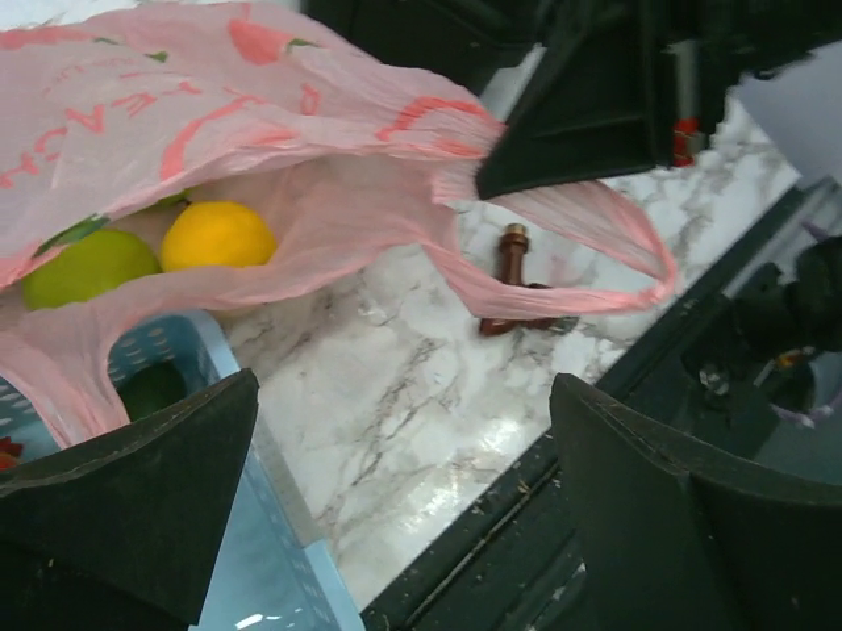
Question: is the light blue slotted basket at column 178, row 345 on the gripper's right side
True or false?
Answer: False.

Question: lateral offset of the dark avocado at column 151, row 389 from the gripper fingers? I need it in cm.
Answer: 14.9 cm left.

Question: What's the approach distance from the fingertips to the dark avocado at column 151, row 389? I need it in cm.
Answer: Roughly 7.6 cm.

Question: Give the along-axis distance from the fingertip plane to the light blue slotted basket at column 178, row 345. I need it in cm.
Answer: Roughly 10.2 cm.

